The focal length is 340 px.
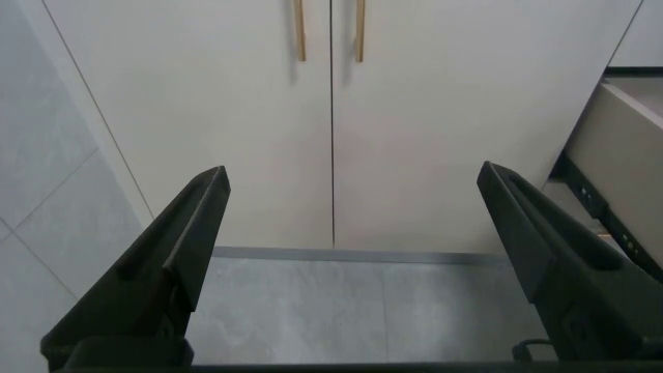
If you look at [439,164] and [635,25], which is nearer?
[635,25]

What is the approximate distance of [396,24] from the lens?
1.470 feet

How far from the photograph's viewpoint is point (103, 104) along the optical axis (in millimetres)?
540

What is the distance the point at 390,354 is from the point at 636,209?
19.69 inches

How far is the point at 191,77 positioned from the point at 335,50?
0.725 feet

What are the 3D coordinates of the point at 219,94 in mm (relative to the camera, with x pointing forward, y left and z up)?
(526, 171, 151)

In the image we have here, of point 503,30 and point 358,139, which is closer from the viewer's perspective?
point 503,30

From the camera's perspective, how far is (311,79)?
50.5cm

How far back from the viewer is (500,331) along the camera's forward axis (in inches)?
29.07

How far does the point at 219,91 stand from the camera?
0.522 m

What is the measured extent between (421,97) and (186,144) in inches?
15.88

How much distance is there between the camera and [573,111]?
0.525 meters

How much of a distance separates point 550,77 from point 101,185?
77.0 cm

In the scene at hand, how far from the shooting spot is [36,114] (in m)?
0.482

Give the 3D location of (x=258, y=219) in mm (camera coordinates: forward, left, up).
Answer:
(721, 149, -59)

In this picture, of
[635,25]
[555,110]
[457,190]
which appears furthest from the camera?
[457,190]

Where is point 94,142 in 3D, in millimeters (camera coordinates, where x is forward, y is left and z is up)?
(590, 412, 87)

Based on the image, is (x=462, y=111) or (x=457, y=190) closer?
(x=462, y=111)

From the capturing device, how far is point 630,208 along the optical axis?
0.463m

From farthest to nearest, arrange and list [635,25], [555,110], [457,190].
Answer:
[457,190], [555,110], [635,25]

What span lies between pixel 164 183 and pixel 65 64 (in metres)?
0.245

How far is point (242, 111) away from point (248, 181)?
15.2 centimetres

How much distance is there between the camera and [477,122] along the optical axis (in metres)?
0.545
